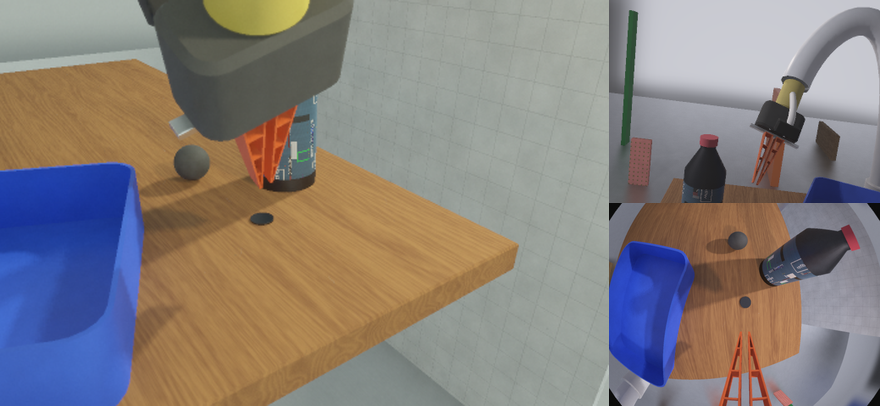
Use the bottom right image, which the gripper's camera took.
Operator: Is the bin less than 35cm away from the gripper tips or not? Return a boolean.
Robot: true
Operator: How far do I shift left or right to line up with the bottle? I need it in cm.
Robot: 7.4cm to the right
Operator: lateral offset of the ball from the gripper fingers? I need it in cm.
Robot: 1.3cm to the left
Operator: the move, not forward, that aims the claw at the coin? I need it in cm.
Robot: 0.1cm to the right and 0.4cm up
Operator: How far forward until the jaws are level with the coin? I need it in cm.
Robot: 8.1cm
